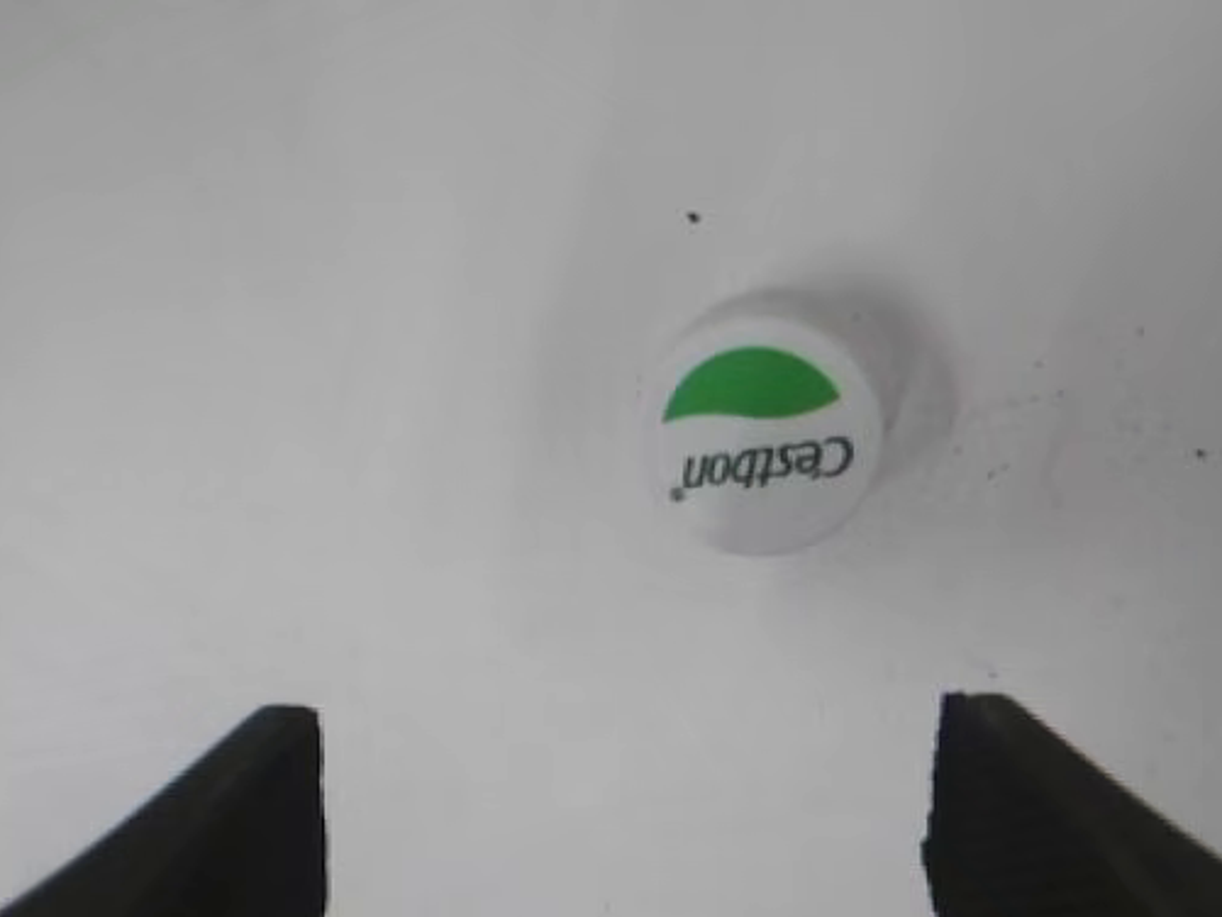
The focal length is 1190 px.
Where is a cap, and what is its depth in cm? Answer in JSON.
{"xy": [764, 428], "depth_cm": 14.7}
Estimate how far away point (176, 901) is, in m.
0.086
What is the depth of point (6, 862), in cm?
20.1
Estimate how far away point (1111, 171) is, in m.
0.138
